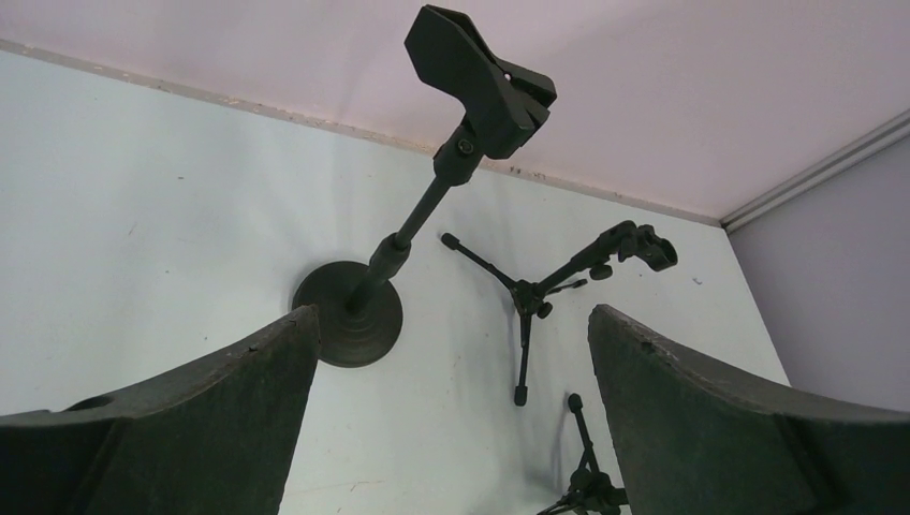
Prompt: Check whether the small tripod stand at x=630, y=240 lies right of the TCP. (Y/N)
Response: Y.

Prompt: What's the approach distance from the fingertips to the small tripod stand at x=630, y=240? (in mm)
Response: Approx. 200 mm.

